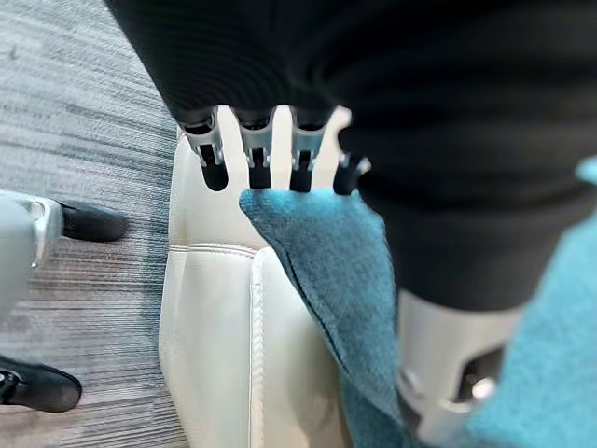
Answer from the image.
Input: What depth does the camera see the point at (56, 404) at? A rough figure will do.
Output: 19 in
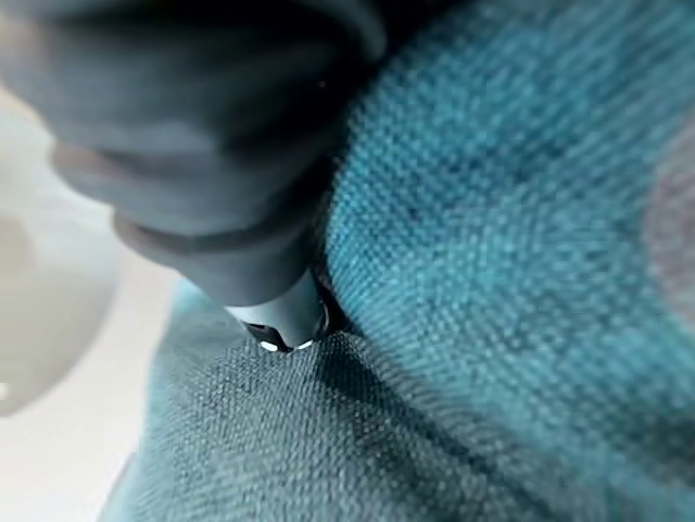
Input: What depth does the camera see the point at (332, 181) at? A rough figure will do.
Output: 3 in
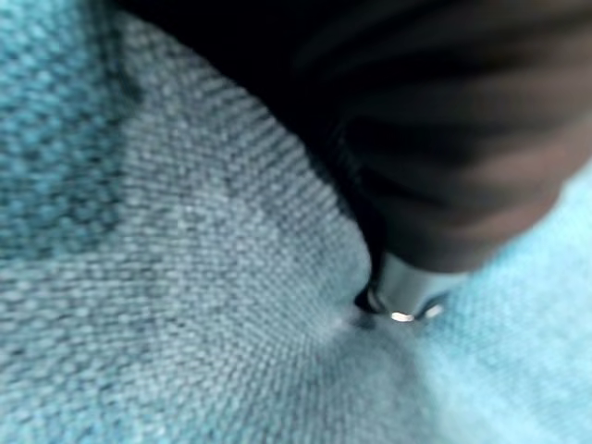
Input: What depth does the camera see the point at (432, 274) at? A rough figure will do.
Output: 3 in
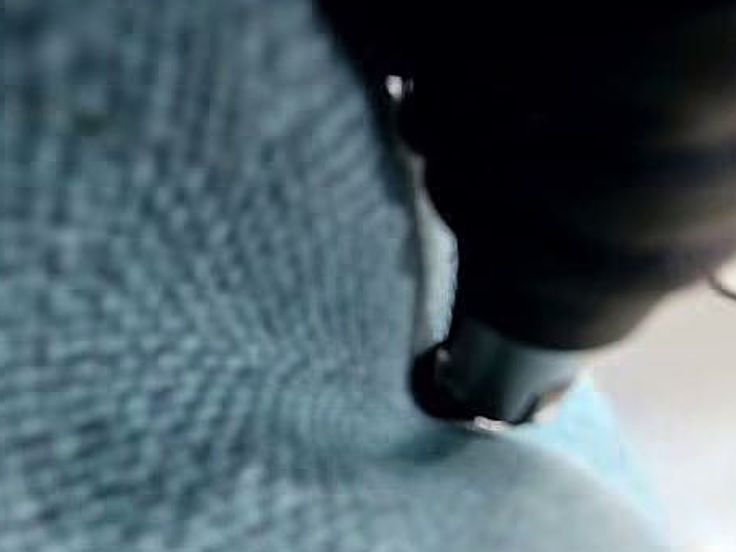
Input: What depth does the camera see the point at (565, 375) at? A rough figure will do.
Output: 3 in
